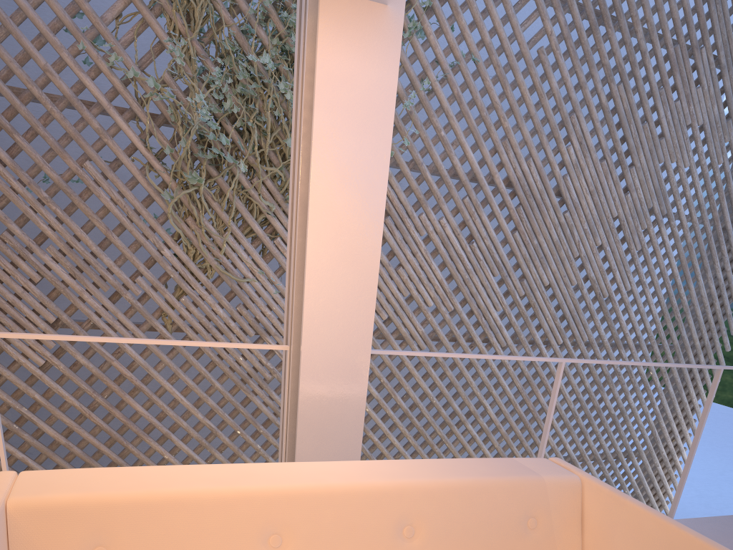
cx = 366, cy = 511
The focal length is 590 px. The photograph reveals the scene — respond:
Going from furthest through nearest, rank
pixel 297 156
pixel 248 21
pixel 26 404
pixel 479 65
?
pixel 26 404 → pixel 479 65 → pixel 248 21 → pixel 297 156

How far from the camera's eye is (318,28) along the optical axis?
0.97 m

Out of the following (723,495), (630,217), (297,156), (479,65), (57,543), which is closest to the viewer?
(57,543)

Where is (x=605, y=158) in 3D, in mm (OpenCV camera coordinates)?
(1274, -1884, 3142)

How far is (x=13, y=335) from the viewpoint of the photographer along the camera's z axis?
1.08 m

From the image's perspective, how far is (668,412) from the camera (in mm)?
4184

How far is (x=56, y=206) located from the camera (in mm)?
2172

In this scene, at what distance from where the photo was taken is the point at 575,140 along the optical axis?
3.00 meters

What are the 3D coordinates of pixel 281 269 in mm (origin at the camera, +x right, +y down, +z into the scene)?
(-385, -1100, 2675)

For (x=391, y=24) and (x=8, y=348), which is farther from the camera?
(x=8, y=348)

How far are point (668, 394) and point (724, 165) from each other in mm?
1423

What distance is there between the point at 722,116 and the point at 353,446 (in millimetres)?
3588

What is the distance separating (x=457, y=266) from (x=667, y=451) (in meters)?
2.46

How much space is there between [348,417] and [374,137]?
20.5 inches

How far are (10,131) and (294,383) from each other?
1.67 metres

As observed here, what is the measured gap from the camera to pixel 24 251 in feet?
7.16

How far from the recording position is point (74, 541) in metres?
0.79

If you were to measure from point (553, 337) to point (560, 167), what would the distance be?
867 mm

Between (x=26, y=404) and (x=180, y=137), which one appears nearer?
(x=180, y=137)

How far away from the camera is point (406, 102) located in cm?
254

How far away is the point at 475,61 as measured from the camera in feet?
8.65

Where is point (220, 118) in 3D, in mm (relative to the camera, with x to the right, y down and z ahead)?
(-562, -1517, 2272)

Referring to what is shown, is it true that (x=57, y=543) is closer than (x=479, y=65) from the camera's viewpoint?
Yes
